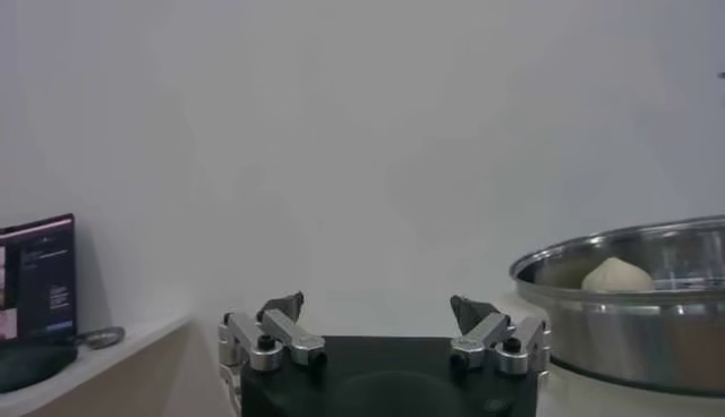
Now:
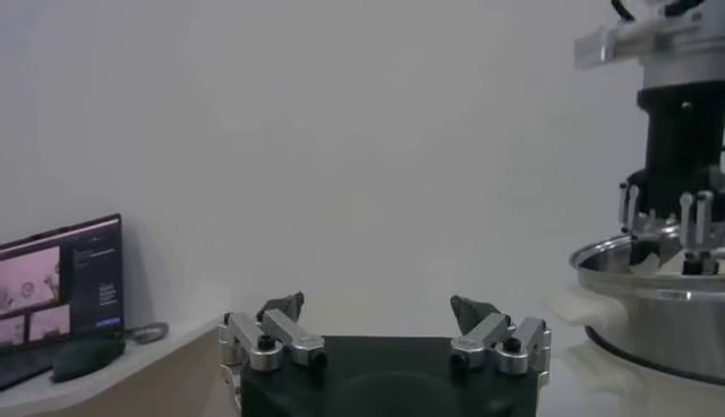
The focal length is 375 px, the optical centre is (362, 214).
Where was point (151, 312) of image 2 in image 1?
[106, 316]
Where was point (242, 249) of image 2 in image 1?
[204, 252]
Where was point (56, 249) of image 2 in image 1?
[2, 250]
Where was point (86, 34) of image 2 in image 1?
[35, 23]
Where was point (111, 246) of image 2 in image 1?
[63, 247]
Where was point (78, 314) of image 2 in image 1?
[26, 318]
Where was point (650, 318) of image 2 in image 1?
[571, 327]
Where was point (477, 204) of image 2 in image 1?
[434, 210]
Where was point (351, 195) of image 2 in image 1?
[314, 199]
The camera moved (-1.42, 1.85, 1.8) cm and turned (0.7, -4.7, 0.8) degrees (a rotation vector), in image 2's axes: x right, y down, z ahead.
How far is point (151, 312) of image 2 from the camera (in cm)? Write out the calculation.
In image 1: (106, 316)
Lens distortion: small
Without the rotation = (106, 316) rotated by (-0.7, 4.7, -0.8) degrees = (149, 319)
Disparity in y = 319 - 312 = 7 px, too small to triangulate
Estimated depth ~ 82.8 cm
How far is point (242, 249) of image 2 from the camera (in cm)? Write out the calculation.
In image 1: (204, 252)
Lens distortion: small
Without the rotation = (204, 252) rotated by (-0.7, 4.7, -0.8) degrees = (239, 257)
Disparity in y = 257 - 249 = 8 px, too small to triangulate
Estimated depth ~ 78.6 cm
